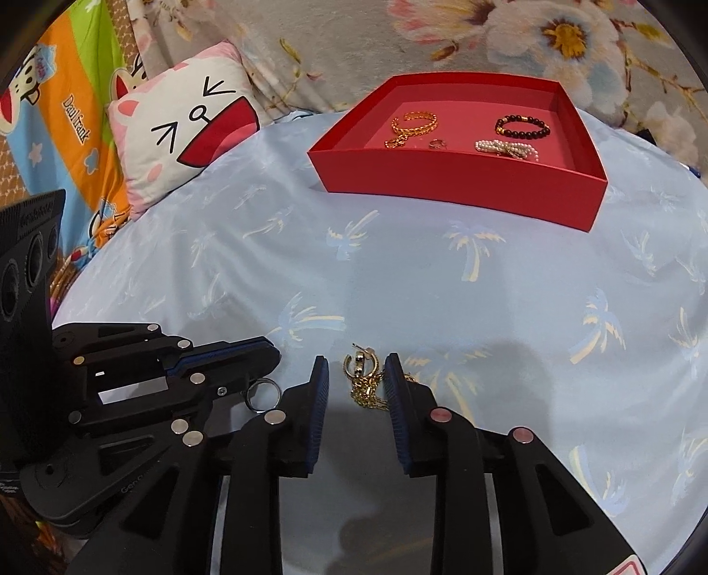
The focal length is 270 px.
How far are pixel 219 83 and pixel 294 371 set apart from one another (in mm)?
599

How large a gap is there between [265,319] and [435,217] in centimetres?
13.9

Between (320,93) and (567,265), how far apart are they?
540mm

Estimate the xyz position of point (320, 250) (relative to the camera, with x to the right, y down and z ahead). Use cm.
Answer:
(-2.6, -3.4, 19.7)

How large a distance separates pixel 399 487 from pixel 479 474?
5.6 centimetres

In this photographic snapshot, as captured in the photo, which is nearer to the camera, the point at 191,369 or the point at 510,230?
the point at 191,369

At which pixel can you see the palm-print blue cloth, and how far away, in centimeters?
(443, 288), 15.2 centimeters

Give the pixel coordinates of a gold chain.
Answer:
(370, 394)

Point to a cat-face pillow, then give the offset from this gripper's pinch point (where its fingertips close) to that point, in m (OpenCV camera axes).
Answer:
[186, 128], offset (-0.335, -0.368, 0.257)

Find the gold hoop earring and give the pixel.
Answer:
(363, 361)

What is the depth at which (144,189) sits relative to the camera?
16.01 inches

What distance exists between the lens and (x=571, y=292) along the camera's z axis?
0.126 metres

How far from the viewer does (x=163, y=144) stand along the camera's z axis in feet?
1.239

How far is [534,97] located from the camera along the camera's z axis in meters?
0.230

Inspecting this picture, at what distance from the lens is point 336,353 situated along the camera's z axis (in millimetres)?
141

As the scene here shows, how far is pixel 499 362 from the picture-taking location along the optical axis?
0.382 ft

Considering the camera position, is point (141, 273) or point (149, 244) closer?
point (141, 273)

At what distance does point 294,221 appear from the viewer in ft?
0.763

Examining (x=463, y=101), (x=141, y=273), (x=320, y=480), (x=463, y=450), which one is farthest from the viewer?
(x=463, y=101)

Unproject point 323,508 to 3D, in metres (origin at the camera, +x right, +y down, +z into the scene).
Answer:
(-0.014, 0.090, 0.091)

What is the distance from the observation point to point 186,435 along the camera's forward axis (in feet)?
0.203

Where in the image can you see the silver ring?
(261, 395)
